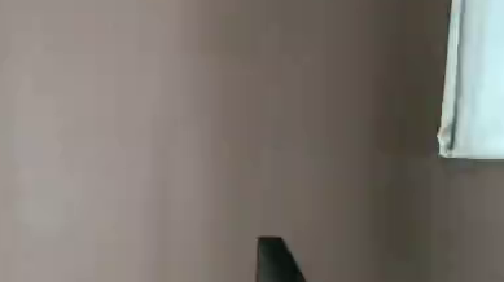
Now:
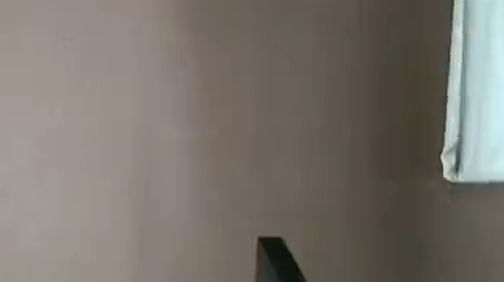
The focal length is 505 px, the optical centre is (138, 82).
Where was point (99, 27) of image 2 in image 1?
[136, 4]
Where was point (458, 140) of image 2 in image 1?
[452, 121]
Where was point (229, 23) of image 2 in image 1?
[253, 6]
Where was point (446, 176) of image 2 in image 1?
[442, 153]
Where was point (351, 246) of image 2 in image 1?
[355, 214]
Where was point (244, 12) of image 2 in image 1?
out of view
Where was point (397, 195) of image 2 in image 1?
[397, 169]
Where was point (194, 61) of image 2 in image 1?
[220, 38]
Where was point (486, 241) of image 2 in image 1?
[477, 215]
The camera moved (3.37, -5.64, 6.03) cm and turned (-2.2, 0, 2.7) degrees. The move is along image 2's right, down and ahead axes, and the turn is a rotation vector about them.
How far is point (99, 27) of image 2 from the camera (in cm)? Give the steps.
Same point in image 1: (136, 4)
Lens distortion: small
Corrected for the turn = (136, 4) rotated by (2.2, 0, -2.7) degrees = (132, -16)
Shift in y = -16 - 27 = -43 px
Pixels from centre = -16 - 82 = -98 px
Depth = (focal length × move down - pixels from centre × move ahead) / shift = (505 × (-5.64) - (-98) × 6.03) / (-43) = (-2848.2 - (-590.94)) / (-43) = -2257.26 / (-43) = 52.5 cm
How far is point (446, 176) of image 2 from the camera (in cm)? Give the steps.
Same point in image 1: (442, 153)
Lens distortion: small
Corrected for the turn = (442, 153) rotated by (2.2, 0, -2.7) degrees = (443, 119)
Shift in y = 119 - 176 = -57 px
Pixels from centre = 119 - 82 = 37 px
Depth = (focal length × move down - pixels from centre × move ahead) / shift = (505 × (-5.64) - 37 × 6.03) / (-57) = (-2848.2 - 223.11) / (-57) = -3071.31 / (-57) = 53.9 cm
